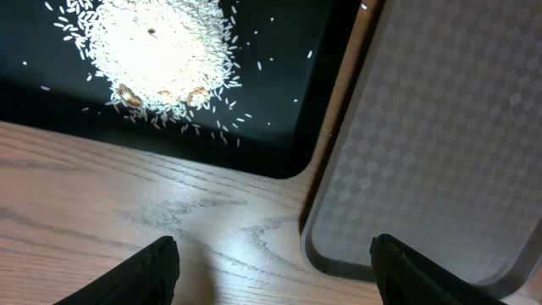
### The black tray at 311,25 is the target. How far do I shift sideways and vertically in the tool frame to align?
It's 32 millimeters to the right and 67 millimeters up.

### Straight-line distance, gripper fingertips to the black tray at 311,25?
199 millimeters, roughly.

